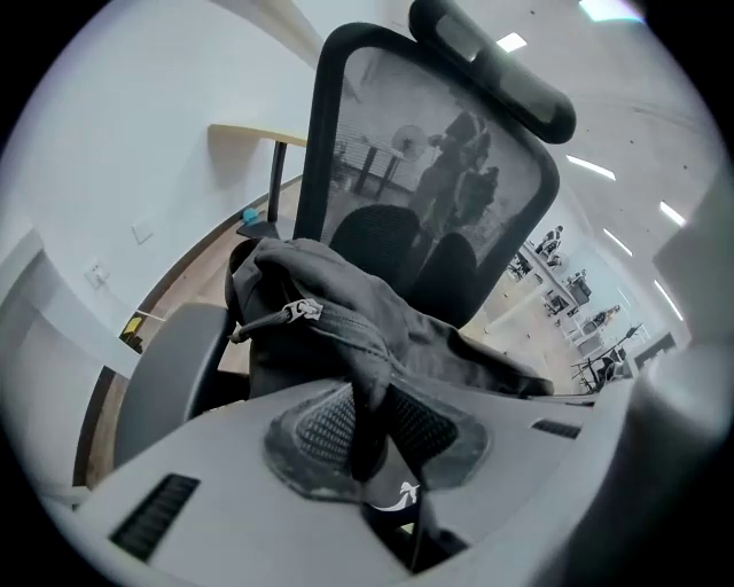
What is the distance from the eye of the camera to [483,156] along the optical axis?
0.726 feet

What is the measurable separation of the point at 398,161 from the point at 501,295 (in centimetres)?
264.5

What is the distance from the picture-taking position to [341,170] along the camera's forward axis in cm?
22.4

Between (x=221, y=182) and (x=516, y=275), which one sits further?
(x=516, y=275)

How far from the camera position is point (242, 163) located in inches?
33.25

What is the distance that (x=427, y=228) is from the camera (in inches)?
11.07

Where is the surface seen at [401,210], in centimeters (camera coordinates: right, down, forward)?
(5.8, -13.2, 26.2)

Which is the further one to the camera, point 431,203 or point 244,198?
point 244,198

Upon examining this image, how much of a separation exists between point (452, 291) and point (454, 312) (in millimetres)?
58

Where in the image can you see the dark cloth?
(343, 334)

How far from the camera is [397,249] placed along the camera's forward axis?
0.292 metres

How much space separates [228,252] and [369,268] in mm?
1069

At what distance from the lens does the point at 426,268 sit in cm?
31.7

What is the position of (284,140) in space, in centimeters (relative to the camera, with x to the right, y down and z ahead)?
(-35.2, -65.9, 56.5)

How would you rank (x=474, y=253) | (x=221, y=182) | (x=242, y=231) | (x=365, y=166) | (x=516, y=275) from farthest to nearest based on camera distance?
(x=516, y=275), (x=242, y=231), (x=221, y=182), (x=474, y=253), (x=365, y=166)

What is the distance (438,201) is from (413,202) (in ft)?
0.152

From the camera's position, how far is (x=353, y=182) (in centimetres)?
23.6

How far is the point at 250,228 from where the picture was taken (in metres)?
1.073
